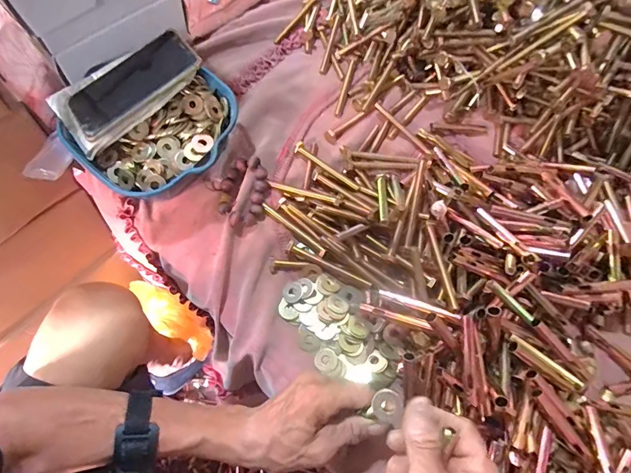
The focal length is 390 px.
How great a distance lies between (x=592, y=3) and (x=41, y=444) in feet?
2.358

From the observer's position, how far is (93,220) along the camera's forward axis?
2.144ft

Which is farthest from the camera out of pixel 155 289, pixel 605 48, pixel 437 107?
pixel 155 289

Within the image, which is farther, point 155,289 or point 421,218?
point 155,289

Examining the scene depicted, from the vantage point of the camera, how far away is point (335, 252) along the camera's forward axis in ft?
1.455

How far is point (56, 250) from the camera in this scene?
60.5cm

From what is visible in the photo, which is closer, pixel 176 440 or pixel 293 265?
pixel 176 440

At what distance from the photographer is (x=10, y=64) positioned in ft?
1.654

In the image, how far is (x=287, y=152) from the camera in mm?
512

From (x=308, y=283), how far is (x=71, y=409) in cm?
25.9

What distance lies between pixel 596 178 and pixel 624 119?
0.086 meters

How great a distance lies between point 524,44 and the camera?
530 millimetres

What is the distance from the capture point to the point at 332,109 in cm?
55.5

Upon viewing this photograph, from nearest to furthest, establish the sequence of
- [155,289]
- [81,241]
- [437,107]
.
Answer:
[437,107]
[81,241]
[155,289]

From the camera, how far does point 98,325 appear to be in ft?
1.145

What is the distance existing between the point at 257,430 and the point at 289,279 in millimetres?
165

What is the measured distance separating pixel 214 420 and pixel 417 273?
0.255 meters

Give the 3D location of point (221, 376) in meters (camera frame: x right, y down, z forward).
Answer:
(-0.125, 0.183, 0.492)

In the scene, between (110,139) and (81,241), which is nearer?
(110,139)

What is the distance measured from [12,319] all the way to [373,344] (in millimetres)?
588

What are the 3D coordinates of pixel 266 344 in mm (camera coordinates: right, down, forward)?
(-56, 120, 422)

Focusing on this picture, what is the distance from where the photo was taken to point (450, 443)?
30.7 cm

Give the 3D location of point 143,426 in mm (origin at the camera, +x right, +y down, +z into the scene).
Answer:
(-151, 167, 320)
